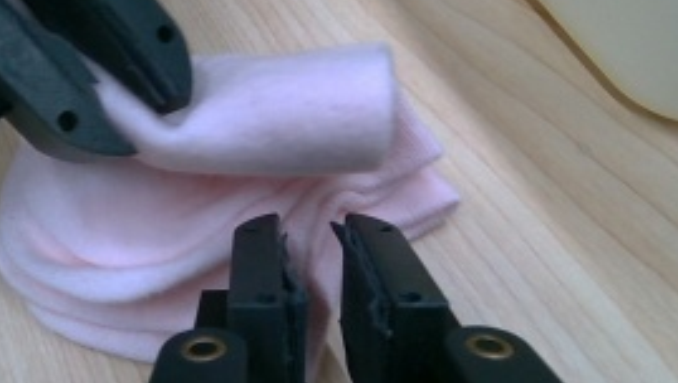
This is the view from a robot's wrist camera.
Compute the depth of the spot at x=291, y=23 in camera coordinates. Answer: 16.2 centimeters
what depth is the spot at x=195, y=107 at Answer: 9.2 centimeters
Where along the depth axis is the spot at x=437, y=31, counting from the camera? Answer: 16.8 centimeters
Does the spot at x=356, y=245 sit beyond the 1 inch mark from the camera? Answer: Yes
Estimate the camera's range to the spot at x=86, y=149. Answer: 8.1 centimeters
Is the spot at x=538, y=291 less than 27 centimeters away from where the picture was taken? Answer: Yes
